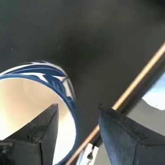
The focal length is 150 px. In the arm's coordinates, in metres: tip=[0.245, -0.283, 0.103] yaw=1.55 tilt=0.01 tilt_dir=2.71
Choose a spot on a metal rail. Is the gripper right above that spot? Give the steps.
Metal rail: at (155, 60)
Where the gripper would land: (71, 71)
Gap right in the picture ≈ 0.113 m
Gap up in the picture ≈ 0.017 m
Picture right, in the arm's axes = (cos(yaw), sin(yaw)) = (cos(1.55), sin(1.55)) = (0.021, 1.000)
Picture up, in the arm's axes = (-sin(yaw), cos(yaw)) = (-1.000, 0.021)
Move = gap right * picture right + gap up * picture up = 0.113 * (0.021, 1.000) + 0.017 * (-1.000, 0.021) = (-0.015, 0.113) m
Target = tip + move = (0.245, -0.283) + (-0.015, 0.113) = (0.230, -0.170) m
Length of the move = sqrt((-0.015)^2 + 0.113^2) = 0.114 m
Lined up (within 0.02 m)? 0.114 >= 0.02, so no
